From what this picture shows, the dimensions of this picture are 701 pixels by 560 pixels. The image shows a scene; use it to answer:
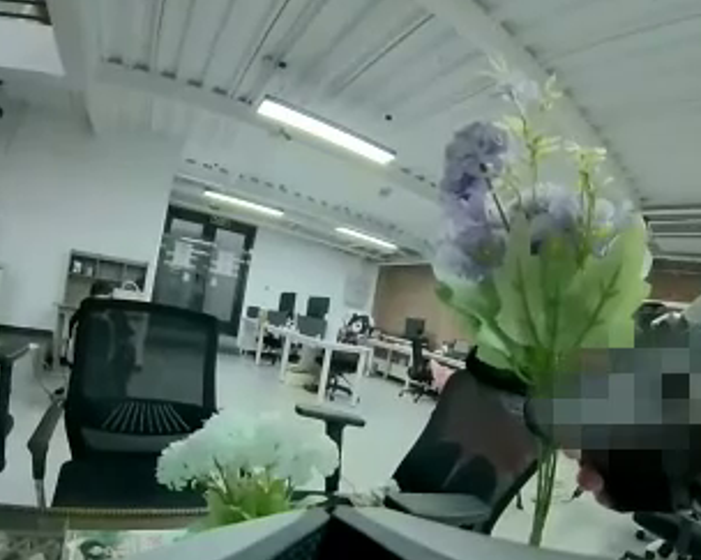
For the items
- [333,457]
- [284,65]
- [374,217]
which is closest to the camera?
[333,457]

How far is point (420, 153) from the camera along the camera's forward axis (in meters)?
3.510

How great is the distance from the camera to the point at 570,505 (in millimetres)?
2236

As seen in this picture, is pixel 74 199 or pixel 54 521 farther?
pixel 74 199

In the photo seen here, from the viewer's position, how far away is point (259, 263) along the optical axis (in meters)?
4.729

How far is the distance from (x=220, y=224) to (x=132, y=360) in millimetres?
4014

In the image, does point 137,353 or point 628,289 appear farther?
point 137,353

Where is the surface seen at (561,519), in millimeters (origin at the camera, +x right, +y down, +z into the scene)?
(1631, 1703, 2011)

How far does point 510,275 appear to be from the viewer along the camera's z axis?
0.190m

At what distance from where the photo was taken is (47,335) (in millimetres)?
2724

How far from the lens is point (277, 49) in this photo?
7.721 feet

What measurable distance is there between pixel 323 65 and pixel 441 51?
85.2cm

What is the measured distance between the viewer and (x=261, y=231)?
481.6 cm

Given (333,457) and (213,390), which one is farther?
(213,390)

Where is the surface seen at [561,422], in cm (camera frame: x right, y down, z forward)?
(11.5, 7.2, 16.3)

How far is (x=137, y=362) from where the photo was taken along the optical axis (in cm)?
97.9

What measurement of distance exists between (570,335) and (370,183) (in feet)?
14.215

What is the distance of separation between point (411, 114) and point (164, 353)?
108.57 inches

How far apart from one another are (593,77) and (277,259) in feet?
13.233

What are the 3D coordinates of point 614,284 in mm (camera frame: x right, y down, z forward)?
(142, -2, 167)

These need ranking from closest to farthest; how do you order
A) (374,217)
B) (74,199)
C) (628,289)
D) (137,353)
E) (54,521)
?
1. (628,289)
2. (54,521)
3. (137,353)
4. (74,199)
5. (374,217)

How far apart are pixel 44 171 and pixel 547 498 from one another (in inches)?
171.64

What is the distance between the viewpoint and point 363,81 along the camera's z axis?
2.618 meters
